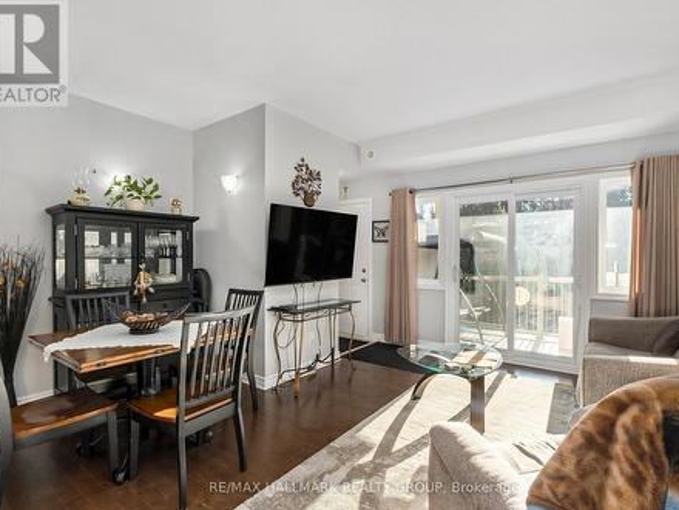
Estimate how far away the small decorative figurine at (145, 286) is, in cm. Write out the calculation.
Edge pixels: (144, 263), (143, 304)
Actual size ≈ 28.1 cm
Size in pixels = √((144 − 143)² + (304 − 263)²) = 41 px
Focal length ≈ 350 px
Distance from the camera = focal length × actual size ÷ size in pixels = 350 × 28.1 ÷ 41 = 239.9 cm
